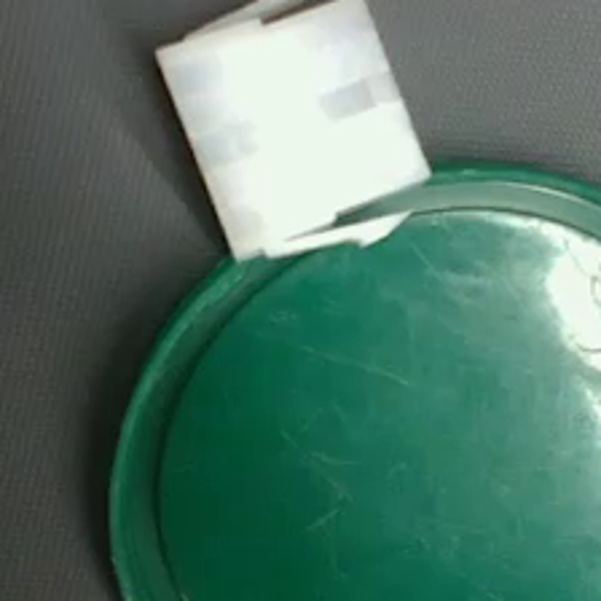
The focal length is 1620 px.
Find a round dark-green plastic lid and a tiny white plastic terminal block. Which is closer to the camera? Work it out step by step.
Round dark-green plastic lid: at (446, 481), depth ≈ 21.4 cm
Tiny white plastic terminal block: at (291, 108), depth ≈ 18.5 cm
Depths: 18.5 < 21.4
Closer: tiny white plastic terminal block
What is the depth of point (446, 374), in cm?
21.0
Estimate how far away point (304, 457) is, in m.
0.21
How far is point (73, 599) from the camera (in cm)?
21.6
